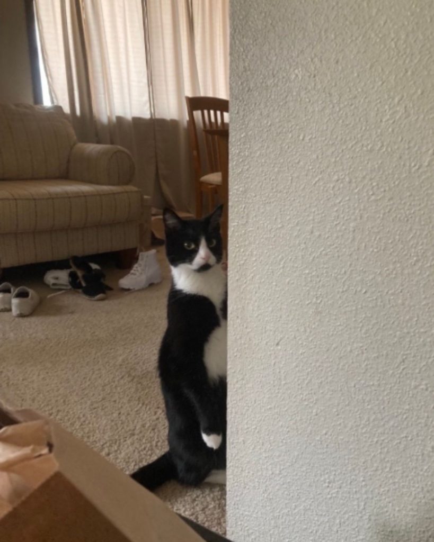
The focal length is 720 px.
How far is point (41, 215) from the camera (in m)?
2.88
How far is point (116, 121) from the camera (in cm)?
417.2
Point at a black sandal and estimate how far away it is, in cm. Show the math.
Location: (88, 279)
Opposite edges: (70, 259), (105, 298)
Size in the image = sqrt((105 - 70)**2 + (298 - 259)**2) = 52 px
Real size ~ 21.1 cm
Depth = focal length * real size / size in the image = 720 * 21.1 / 52 = 292.2 cm
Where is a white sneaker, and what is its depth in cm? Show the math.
Location: (142, 272)
Opposite edges: (125, 289), (156, 259)
Size in the image = sqrt((156 - 125)**2 + (289 - 259)**2) = 43 px
Real size ~ 17.8 cm
Depth = focal length * real size / size in the image = 720 * 17.8 / 43 = 298.0 cm
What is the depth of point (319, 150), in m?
1.31
